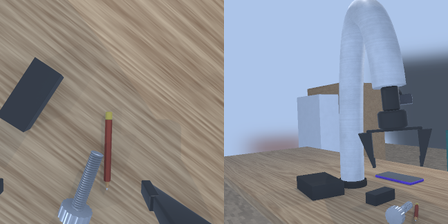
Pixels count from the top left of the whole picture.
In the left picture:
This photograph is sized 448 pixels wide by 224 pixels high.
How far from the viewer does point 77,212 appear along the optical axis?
0.22 meters

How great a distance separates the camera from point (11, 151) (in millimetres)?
231

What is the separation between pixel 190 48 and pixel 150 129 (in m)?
0.12

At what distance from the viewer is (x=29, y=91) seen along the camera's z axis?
8.04 inches

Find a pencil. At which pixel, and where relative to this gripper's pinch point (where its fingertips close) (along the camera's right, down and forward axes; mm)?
[108,148], offset (23, -8, 100)

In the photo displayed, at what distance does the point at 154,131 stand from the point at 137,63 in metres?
0.09

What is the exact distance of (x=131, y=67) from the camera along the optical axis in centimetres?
24.6

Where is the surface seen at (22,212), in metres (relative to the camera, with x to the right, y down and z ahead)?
(-0.112, 0.126, 0.237)

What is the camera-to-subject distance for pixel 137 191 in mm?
256

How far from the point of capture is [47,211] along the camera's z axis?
0.790 feet

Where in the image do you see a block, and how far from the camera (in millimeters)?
(30, 95), 205 millimeters

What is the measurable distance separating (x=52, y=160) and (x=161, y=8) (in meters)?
0.23

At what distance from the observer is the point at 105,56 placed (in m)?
0.24

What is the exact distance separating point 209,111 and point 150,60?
0.10m

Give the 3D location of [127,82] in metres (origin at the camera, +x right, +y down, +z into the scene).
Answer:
(0.020, -0.038, 0.246)

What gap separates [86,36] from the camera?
23.6cm

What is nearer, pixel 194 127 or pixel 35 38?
pixel 35 38

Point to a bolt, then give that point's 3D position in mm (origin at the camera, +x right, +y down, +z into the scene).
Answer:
[77, 207], at (-39, 108, 220)

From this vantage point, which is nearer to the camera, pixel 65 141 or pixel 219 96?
pixel 65 141

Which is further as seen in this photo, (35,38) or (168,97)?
(168,97)
